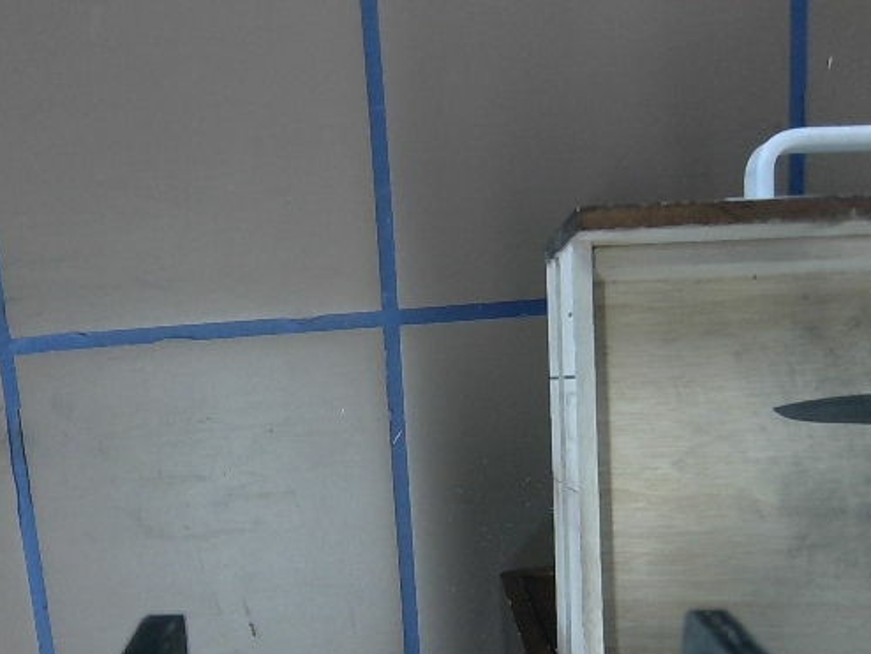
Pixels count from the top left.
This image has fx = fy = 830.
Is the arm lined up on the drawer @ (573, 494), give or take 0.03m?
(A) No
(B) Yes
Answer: A
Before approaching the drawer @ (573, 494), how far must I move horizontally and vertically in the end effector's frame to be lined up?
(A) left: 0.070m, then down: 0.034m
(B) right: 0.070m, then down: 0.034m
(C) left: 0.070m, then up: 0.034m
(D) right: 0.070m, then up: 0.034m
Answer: B
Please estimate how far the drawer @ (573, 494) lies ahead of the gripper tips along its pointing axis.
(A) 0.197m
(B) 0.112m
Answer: A
